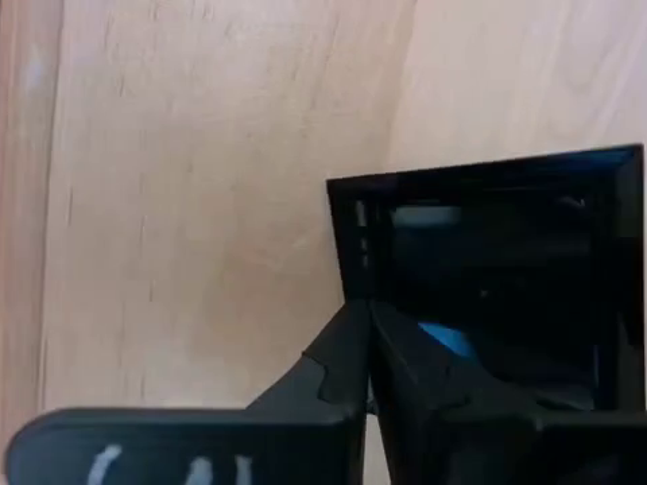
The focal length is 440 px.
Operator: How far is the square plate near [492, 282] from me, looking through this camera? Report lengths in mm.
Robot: About 117 mm.
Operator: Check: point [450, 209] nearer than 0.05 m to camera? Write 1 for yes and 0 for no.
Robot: 0
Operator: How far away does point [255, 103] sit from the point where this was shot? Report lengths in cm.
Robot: About 10.6 cm.
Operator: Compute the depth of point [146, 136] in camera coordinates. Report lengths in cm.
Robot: About 10.2 cm.
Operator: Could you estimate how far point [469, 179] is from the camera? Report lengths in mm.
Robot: About 114 mm.
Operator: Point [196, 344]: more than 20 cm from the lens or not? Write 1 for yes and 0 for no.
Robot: 0
